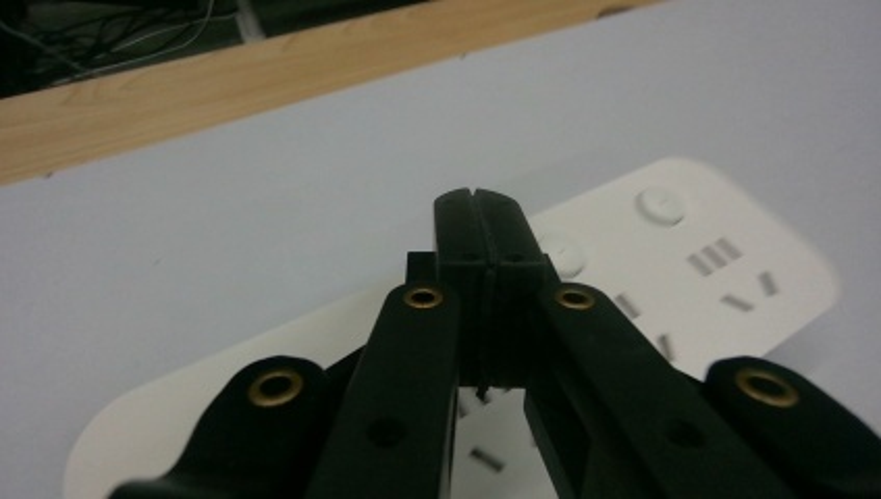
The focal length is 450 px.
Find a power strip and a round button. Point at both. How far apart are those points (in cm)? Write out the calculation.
Power strip: pixel (719, 283), depth ~ 13.2 cm
Round button: pixel (659, 202), depth ~ 14.8 cm
Difference across the image ~ 2.7 cm
Depth difference = 14.8 - 13.2 = 1.6 cm
Distance = sqrt(difference across the image**2 + depth difference**2) = sqrt(2.7**2 + 1.6**2) = 3.1 cm
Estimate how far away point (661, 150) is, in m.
0.21
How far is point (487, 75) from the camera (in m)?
0.24
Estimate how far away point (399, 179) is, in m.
0.20
